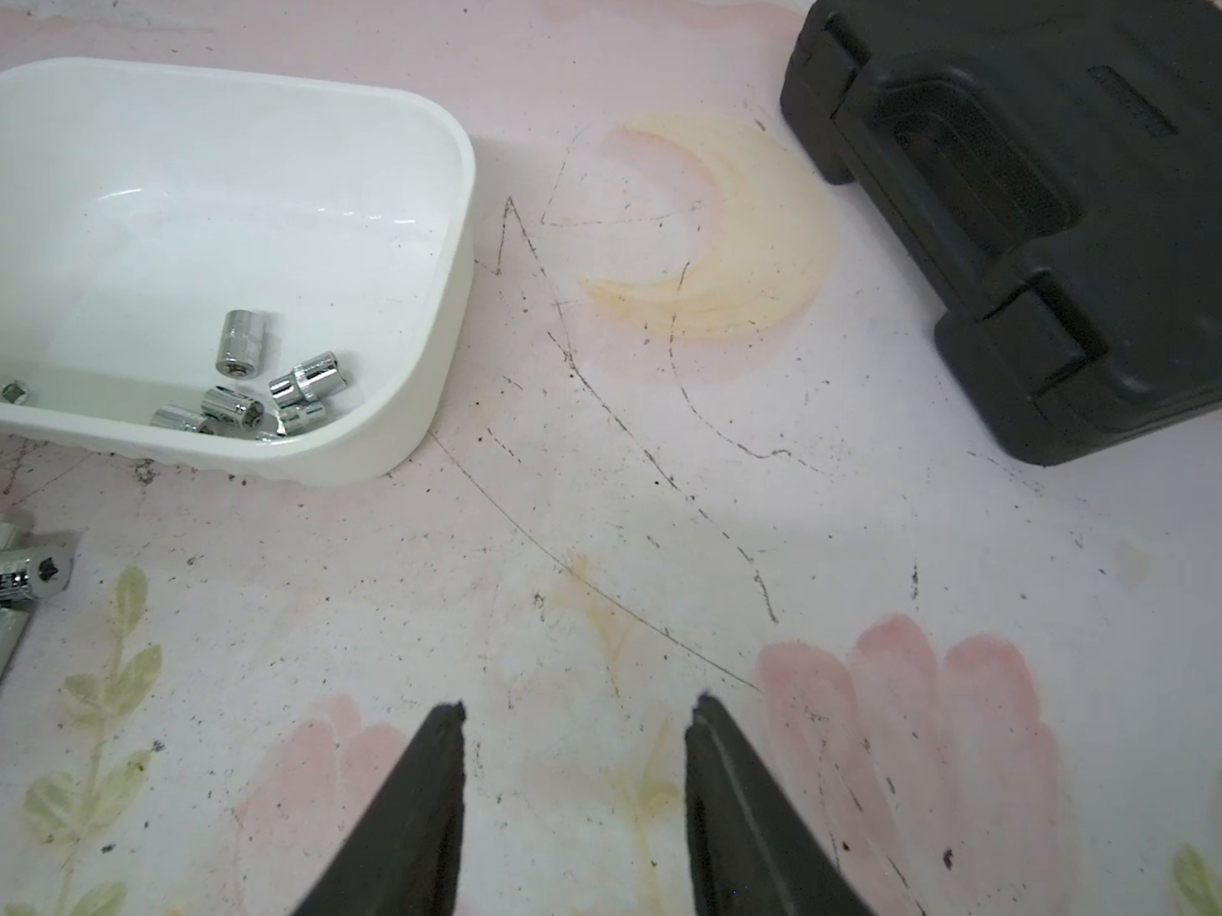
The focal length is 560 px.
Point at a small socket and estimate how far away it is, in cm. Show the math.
Location: (238, 359)
Opposite edges: (235, 378), (248, 311)
Apparent span = sqrt((248 - 235)**2 + (378 - 311)**2) = 68 px
Physical span ~ 3.3 cm
Distance = focal length * physical span / apparent span = 560 * 3.3 / 68 = 27.2 cm
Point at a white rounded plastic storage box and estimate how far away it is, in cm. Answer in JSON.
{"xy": [104, 202], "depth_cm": 30.6}
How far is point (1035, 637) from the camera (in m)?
0.215
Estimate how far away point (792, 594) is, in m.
0.222
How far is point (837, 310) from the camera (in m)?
0.278
